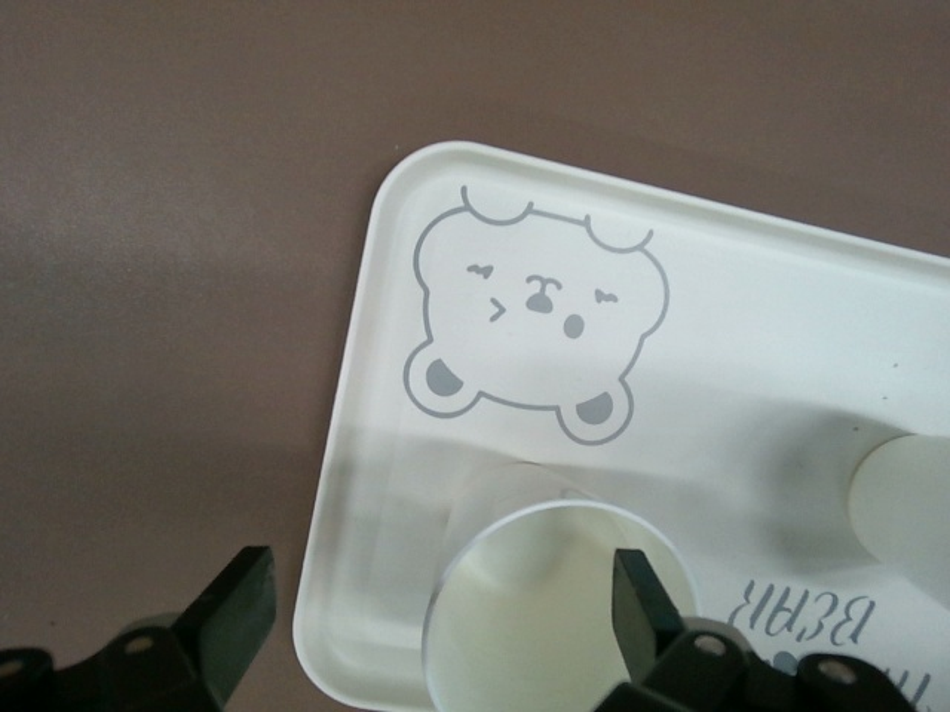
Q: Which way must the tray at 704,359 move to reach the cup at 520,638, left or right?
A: left
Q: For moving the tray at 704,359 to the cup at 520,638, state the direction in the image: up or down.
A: down
